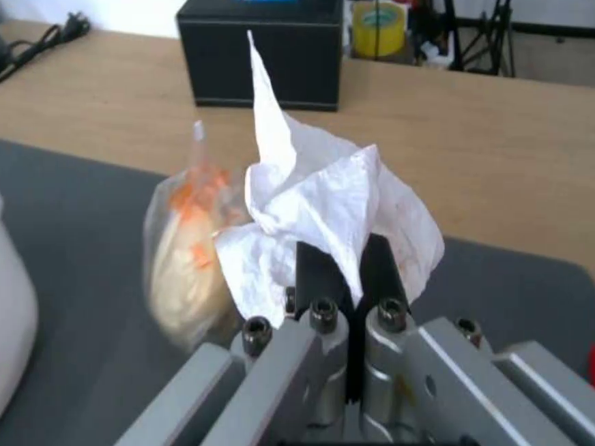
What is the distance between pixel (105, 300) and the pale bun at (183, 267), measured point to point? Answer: Straight line: 11.6 centimetres.
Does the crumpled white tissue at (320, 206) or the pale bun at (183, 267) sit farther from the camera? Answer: The pale bun is the farther one.
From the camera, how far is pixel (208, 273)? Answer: I'd estimate 24.0 centimetres.
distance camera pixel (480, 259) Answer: Maybe 30.6 centimetres.
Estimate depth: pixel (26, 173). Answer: Approximately 41.2 centimetres.
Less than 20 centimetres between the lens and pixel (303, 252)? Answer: yes
